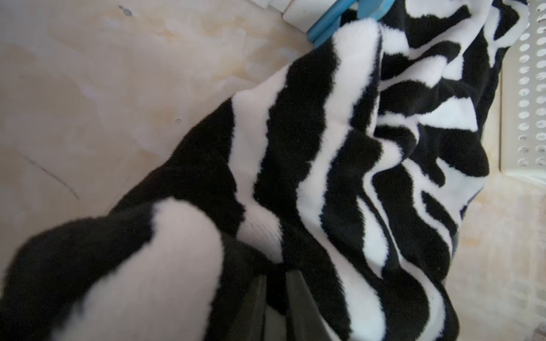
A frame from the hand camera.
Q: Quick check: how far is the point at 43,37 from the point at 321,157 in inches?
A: 5.2
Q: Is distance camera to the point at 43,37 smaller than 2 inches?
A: No.
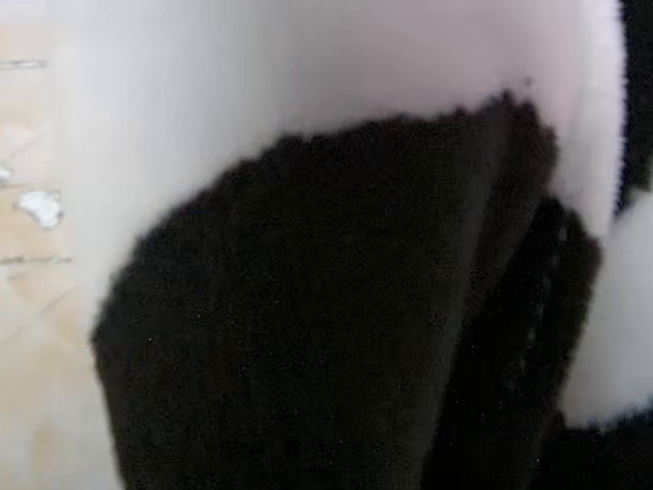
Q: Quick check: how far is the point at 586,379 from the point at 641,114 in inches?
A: 1.6
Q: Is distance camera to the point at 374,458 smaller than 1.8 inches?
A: No.
